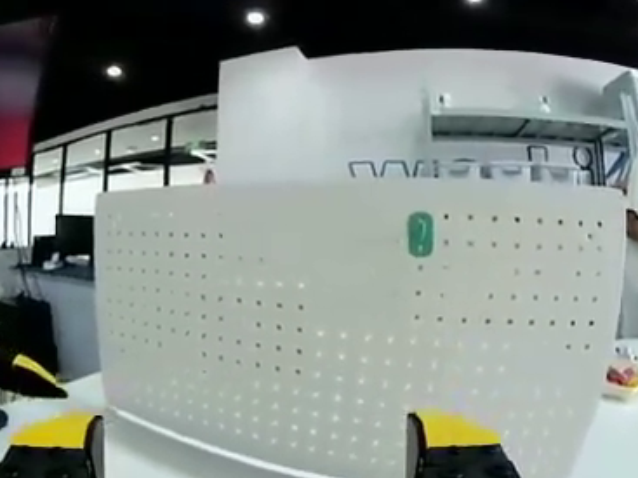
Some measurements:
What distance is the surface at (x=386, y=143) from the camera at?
2.76 meters

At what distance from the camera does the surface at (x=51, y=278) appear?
2.03 meters

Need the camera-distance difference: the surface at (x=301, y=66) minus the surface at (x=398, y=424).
2.41 meters

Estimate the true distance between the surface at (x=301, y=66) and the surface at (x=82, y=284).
2.33 meters

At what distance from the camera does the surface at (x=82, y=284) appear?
1.95 meters

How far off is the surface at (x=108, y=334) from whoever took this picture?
0.50 meters

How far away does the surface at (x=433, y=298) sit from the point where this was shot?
0.37 meters

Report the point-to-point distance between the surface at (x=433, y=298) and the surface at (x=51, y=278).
2.57 meters

